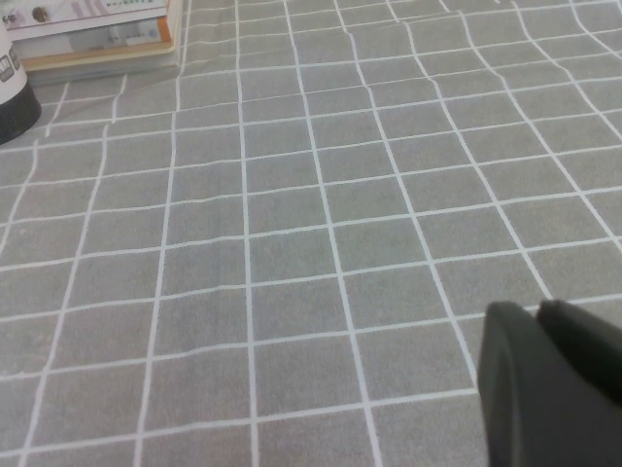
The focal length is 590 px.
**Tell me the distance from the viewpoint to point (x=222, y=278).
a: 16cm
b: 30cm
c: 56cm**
b: 30cm

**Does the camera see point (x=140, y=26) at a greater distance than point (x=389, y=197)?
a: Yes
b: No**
a: Yes

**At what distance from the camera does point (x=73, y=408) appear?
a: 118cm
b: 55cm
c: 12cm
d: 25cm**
d: 25cm

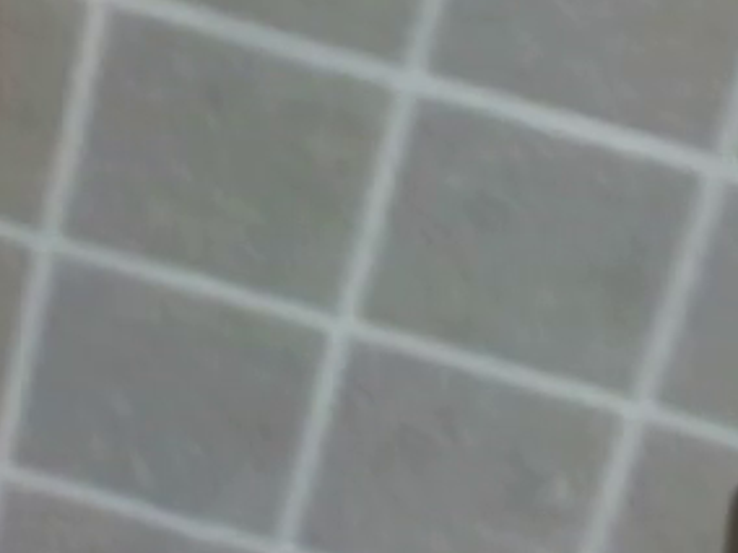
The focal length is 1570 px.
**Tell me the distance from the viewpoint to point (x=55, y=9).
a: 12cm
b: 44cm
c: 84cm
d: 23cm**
d: 23cm

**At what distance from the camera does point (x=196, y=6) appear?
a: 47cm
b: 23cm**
b: 23cm

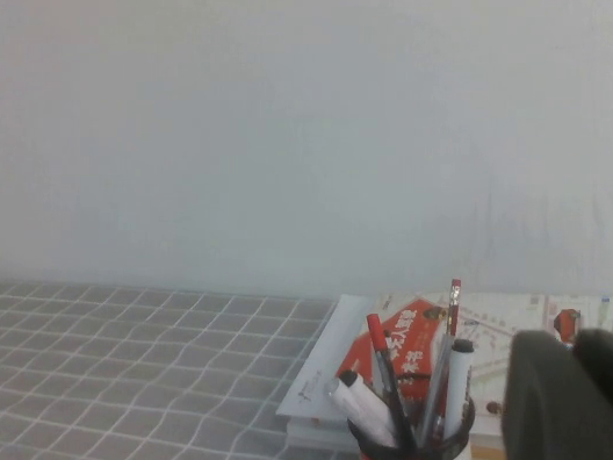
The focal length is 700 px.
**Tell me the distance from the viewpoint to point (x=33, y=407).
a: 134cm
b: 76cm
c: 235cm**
b: 76cm

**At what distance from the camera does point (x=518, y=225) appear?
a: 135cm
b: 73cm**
b: 73cm

